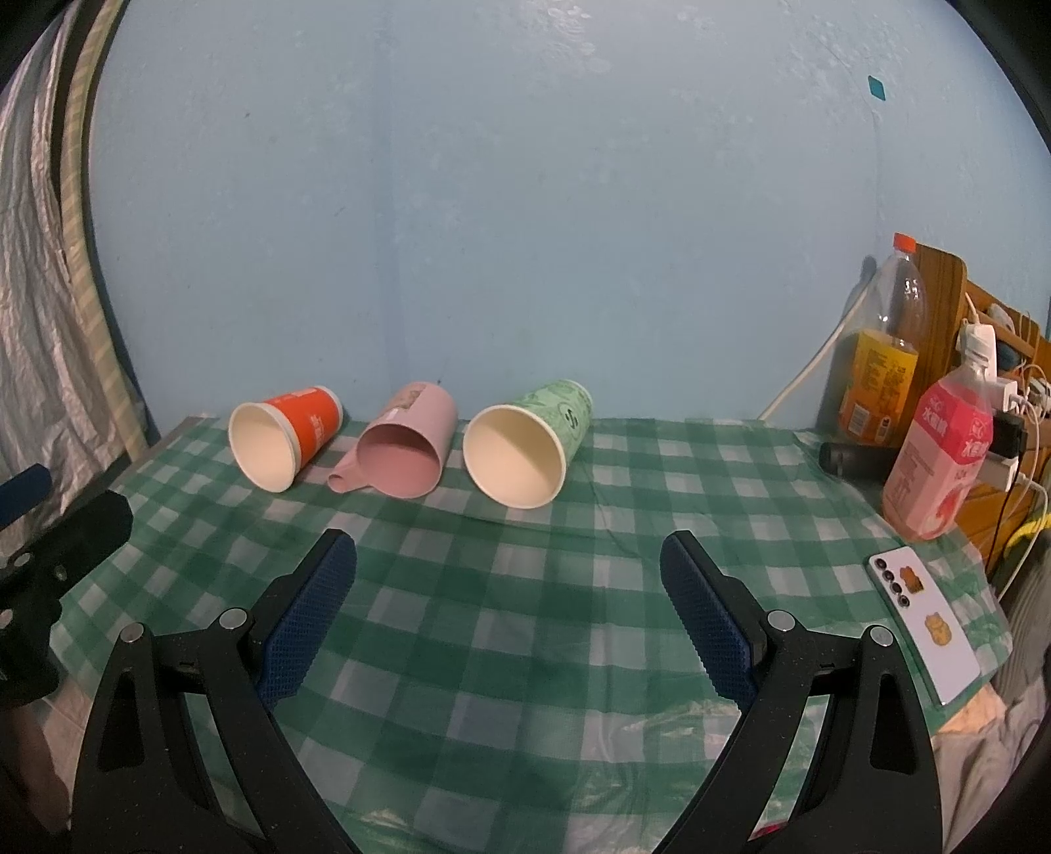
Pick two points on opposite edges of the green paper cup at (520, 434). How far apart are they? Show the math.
Real span ≈ 7.8 cm
Opposite edges: (476, 415), (571, 457)
Span in the image = sqrt((571 - 476)^2 + (457 - 415)^2) = 104 px
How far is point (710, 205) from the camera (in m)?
0.313
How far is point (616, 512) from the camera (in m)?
0.314
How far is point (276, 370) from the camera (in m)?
0.434
